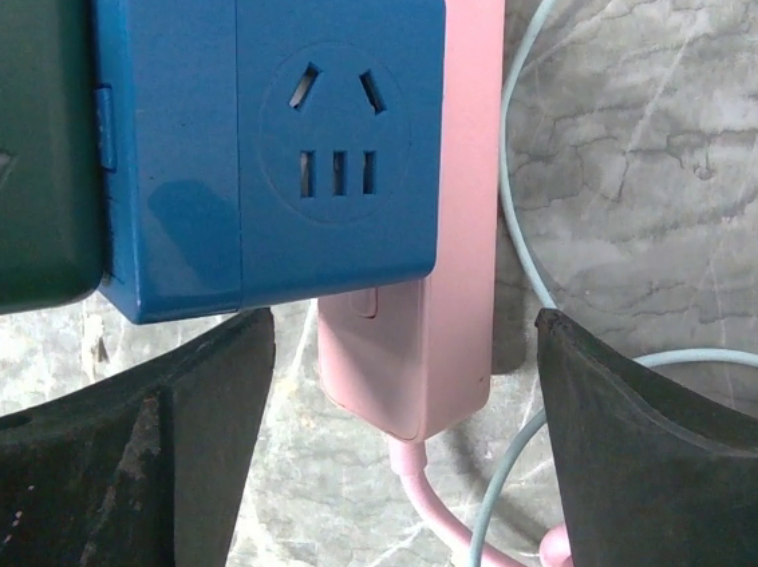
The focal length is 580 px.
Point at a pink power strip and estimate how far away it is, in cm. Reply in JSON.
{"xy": [405, 333], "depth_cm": 13.8}
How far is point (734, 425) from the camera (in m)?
0.075
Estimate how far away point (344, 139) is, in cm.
10.5
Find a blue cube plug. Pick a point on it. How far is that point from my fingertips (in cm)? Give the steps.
Where the fingertips would meet: pixel (403, 320), depth ≈ 14.9 cm
Blue cube plug: pixel (271, 43), depth ≈ 9.3 cm
Ahead = object depth − fingertip depth = 9.3 − 14.9 = -5.6 cm
Right of the fingertips ≈ -1.9 cm
Down from the fingertips ≈ -5.1 cm
Distance = √(ahead² + right² + down²) = √((-5.6)² + (-1.9)² + (-5.1)²) = 7.8 cm
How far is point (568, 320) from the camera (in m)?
0.132
